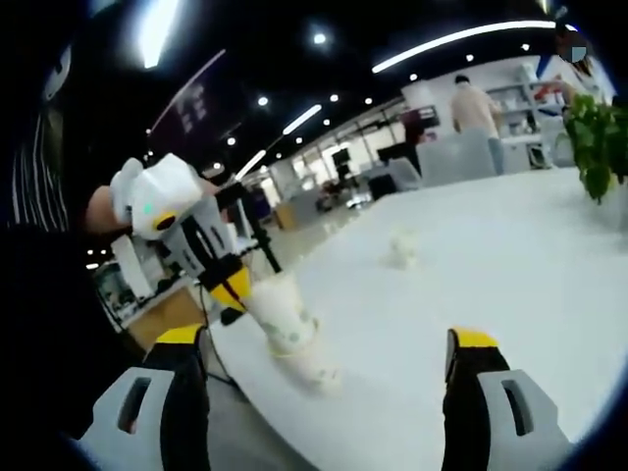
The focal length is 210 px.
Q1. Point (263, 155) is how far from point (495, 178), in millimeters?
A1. 5523 mm

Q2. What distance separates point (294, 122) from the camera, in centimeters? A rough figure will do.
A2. 452 cm

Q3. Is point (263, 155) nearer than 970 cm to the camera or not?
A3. yes

